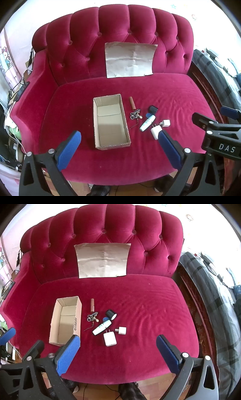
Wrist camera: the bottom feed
Query: Estimate the distance between the camera and the point at 73,267.
Options: 28.4 cm | 50.6 cm
Result: 50.6 cm
Query: Estimate the distance between the camera and the point at 57,354.
Options: 6.5 cm | 3.5 cm
Result: 6.5 cm
Query: Estimate the distance between the camera and the sofa seat at 135,297.
Options: 25.6 cm | 13.9 cm | 47.5 cm
Result: 47.5 cm
